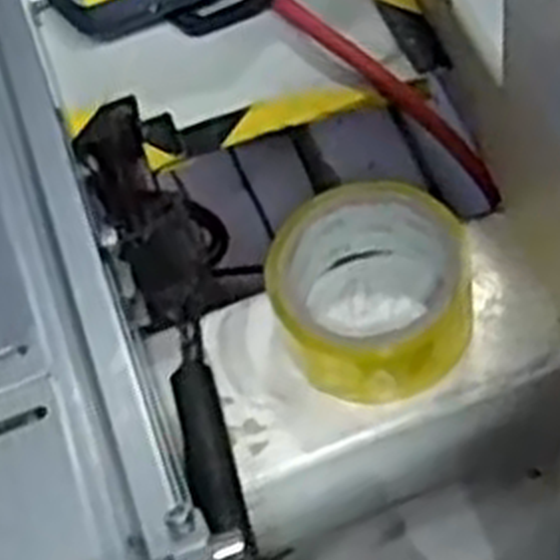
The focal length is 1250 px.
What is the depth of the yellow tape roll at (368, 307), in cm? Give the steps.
Edges: (368, 181), (368, 405)
Real span ≈ 11.0 cm
Apparent span = 405 − 181 = 224 px
Depth = focal length × real span / apparent span = 1250 × 11.0 / 224 = 61.4 cm
